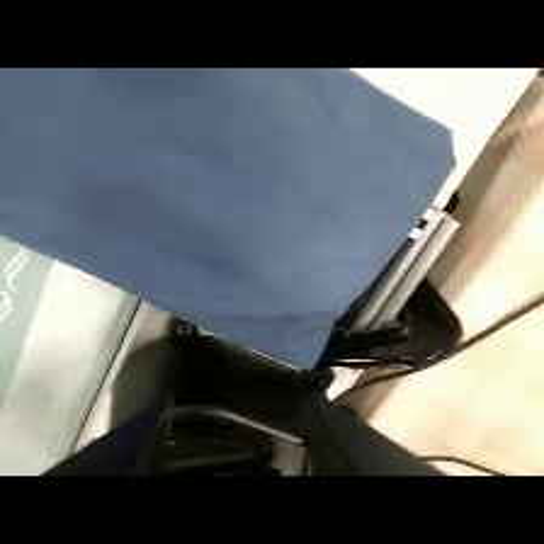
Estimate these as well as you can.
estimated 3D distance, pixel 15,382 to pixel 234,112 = 0.244 meters
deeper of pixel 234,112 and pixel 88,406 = Pixel 88,406
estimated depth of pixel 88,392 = 0.414 meters
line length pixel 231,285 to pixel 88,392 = 0.143 meters
